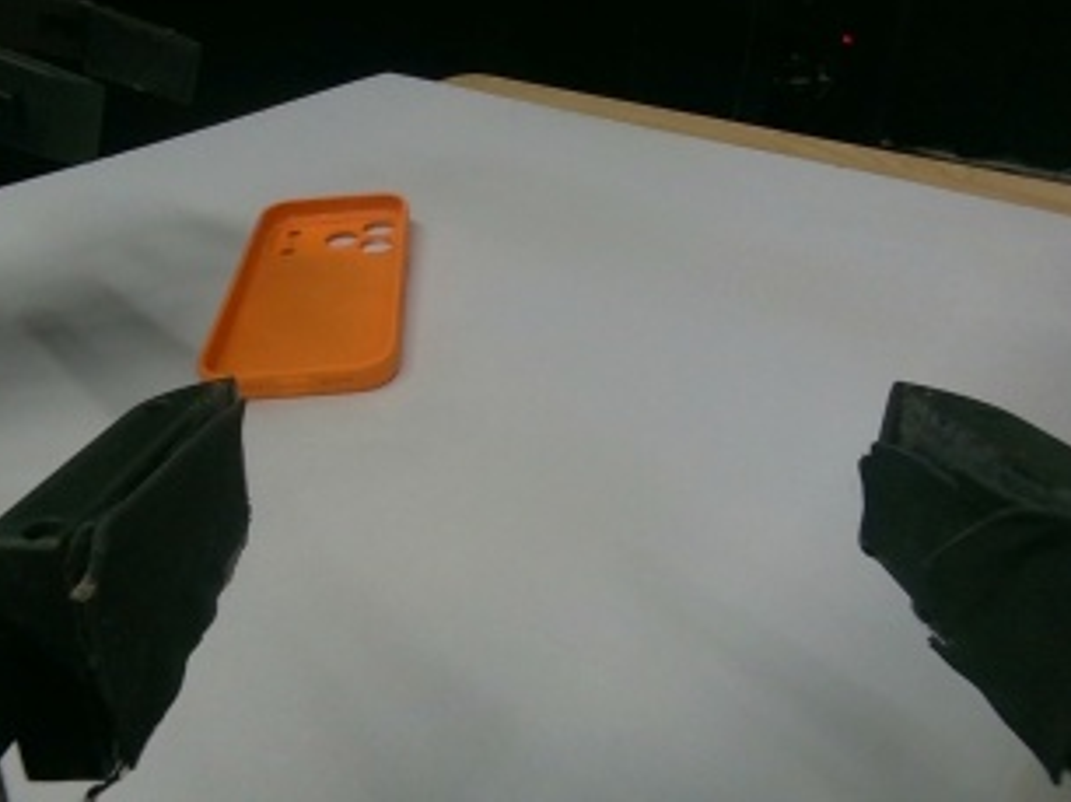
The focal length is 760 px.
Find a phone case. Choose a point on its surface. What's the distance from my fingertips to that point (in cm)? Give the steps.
Where the fingertips would meet: pixel (538, 424), depth: about 11.2 cm
Phone case: pixel (306, 330), depth: about 31.5 cm
Ahead = object depth - fingertip depth = 31.5 - 11.2 = 20.3 cm
Right of the fingertips: about -8.0 cm
Down from the fingertips: about -2.7 cm
Straight-line distance = sqrt(ahead^2 + right^2 + down^2) = sqrt(20.3^2 + (-8.0)^2 + (-2.7)^2) = 22.0 cm
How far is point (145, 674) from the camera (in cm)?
6.9
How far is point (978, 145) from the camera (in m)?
1.611
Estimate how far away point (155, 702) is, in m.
0.071
